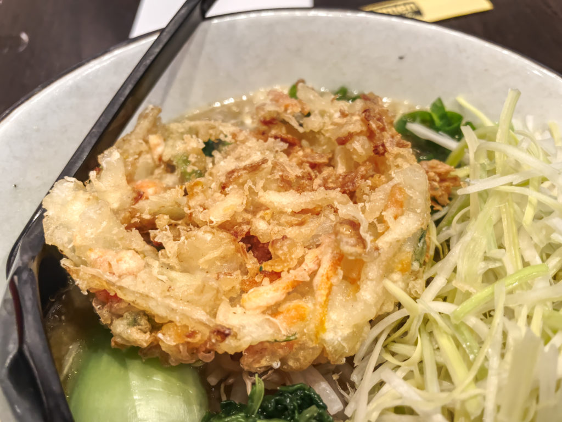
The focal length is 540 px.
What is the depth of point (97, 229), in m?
0.136
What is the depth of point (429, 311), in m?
0.137
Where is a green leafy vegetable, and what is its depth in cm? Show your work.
Pixel: (435, 124)
Edge pixels: (403, 136), (470, 122)
Apparent size = sqrt((470 - 403)^2 + (136 - 122)^2) = 68 px
Physical size: about 2.5 cm
Distance from the camera = focal length * physical size / apparent size = 540 * 2.5 / 68 = 19.9 cm
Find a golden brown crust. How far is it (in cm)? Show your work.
Pixel: (246, 231)
Edge pixels: (63, 259), (428, 203)
Apparent size = sqrt((428 - 63)^2 + (259 - 203)^2) = 369 px
Physical size: about 9.5 cm
Distance from the camera = focal length * physical size / apparent size = 540 * 9.5 / 369 = 13.9 cm
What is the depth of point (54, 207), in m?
0.137
